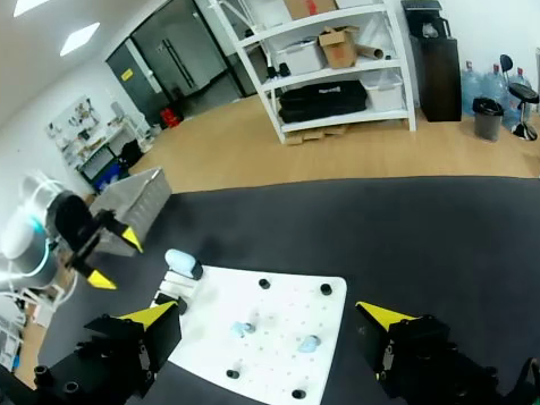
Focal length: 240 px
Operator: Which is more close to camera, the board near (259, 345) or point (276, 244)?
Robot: The board near (259, 345)
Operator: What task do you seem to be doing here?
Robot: Handling small parts on a white pegboard-like panel.
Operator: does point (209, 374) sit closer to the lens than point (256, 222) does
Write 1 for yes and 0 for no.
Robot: 1
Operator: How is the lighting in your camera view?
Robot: Bright indoor lighting, with ceiling lights on.
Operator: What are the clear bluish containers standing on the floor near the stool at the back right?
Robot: They look like large plastic water bottles.
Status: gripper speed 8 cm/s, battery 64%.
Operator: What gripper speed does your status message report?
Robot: 8 cm/s
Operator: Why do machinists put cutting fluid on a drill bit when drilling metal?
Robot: It cools and lubricates the bit, so it cuts more cleanly and lasts longer.
